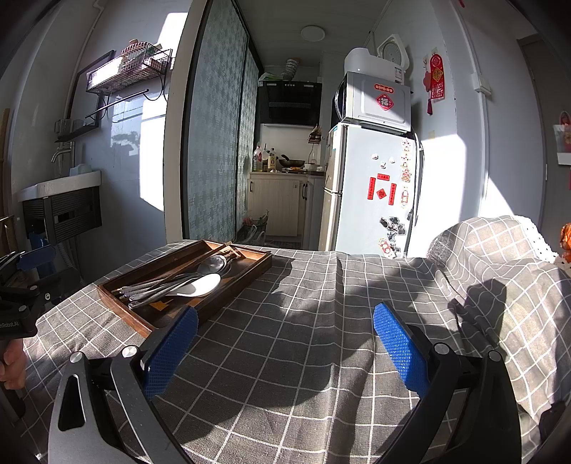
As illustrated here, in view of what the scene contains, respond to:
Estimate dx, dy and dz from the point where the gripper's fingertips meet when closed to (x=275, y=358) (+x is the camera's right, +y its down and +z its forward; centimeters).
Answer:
(-1.1, 8.8, 7.8)

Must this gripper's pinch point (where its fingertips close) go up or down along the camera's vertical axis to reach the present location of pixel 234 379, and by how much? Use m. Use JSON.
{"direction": "down", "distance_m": 0.096}

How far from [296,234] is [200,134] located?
1.52m

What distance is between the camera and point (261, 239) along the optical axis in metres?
1.90

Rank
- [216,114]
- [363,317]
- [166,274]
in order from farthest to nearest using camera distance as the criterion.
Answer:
1. [216,114]
2. [166,274]
3. [363,317]

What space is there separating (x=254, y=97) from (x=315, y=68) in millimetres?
884

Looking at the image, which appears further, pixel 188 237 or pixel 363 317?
pixel 188 237

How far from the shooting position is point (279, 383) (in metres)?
0.17

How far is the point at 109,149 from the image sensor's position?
2.116 feet

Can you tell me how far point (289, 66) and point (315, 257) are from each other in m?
2.54

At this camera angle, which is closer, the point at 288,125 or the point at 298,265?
the point at 298,265

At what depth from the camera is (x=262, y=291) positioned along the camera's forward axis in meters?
0.34

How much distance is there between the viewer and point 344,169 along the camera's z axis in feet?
2.82

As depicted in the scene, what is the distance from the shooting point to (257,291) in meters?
0.34

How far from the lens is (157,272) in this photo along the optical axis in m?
0.34

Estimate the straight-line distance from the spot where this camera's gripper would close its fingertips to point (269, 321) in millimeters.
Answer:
155

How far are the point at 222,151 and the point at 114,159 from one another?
81.5cm

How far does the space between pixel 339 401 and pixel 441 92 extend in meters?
1.06

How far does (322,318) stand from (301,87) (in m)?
2.50

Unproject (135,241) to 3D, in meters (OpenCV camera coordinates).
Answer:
(-0.624, 0.002, 0.763)

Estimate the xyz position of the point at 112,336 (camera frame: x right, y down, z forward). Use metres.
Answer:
(-0.213, 0.118, 0.189)

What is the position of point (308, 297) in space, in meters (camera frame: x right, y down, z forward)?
(0.036, 0.087, 0.328)

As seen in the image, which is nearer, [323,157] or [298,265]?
[298,265]

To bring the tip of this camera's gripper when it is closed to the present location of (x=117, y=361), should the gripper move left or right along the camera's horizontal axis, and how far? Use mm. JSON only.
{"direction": "left", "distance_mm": 62}

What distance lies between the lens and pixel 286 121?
2379 millimetres

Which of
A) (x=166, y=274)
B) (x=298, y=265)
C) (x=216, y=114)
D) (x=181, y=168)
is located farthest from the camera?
(x=216, y=114)

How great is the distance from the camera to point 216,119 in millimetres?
1172
